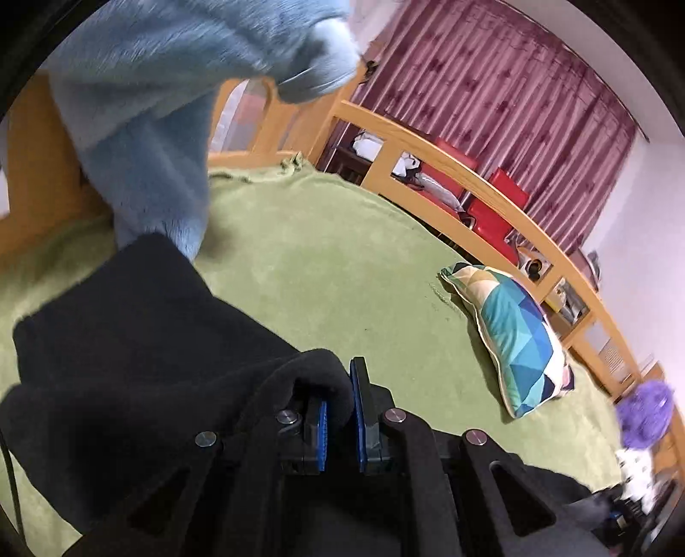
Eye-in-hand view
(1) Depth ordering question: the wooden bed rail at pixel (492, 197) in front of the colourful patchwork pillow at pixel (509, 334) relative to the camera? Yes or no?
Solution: No.
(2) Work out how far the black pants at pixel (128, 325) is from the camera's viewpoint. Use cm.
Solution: Approx. 15.9 centimeters.
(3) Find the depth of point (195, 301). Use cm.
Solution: Approx. 20.3 centimeters.
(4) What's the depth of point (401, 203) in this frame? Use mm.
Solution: Approx. 733 millimeters.
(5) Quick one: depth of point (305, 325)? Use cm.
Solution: Approx. 29.1 centimeters.
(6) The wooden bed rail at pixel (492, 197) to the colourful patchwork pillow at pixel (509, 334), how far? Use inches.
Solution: Approx. 17.8 inches.
